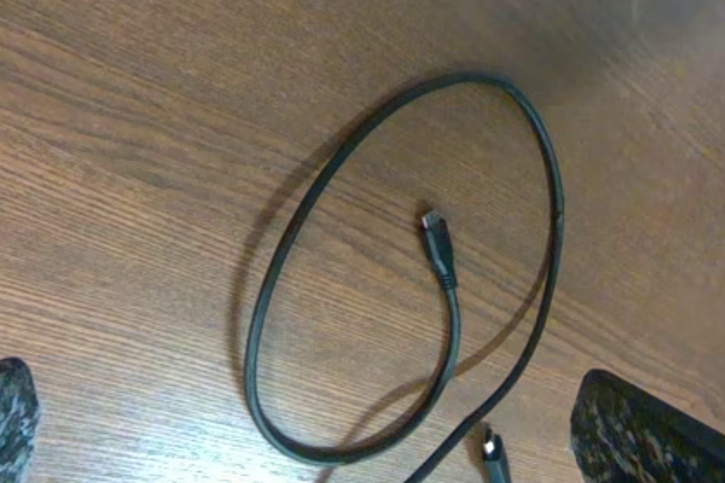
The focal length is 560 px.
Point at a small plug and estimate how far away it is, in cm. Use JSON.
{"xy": [436, 232], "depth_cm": 29.4}
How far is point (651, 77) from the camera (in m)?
0.38
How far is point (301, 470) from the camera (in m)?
0.28
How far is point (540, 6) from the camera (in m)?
0.32
